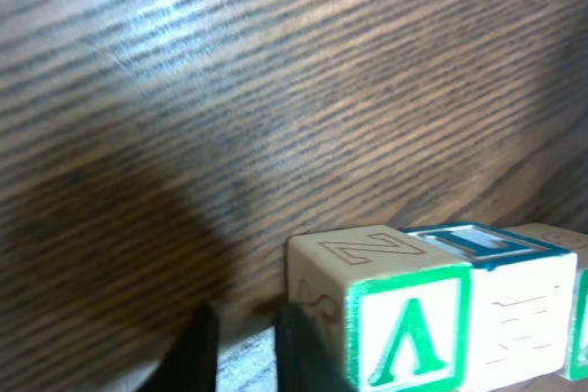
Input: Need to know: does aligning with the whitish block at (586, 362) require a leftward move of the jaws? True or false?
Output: False.
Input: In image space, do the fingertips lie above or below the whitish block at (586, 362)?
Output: Above.
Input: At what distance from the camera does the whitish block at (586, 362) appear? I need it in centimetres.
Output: 9.2
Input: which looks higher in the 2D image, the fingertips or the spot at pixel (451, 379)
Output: The fingertips.
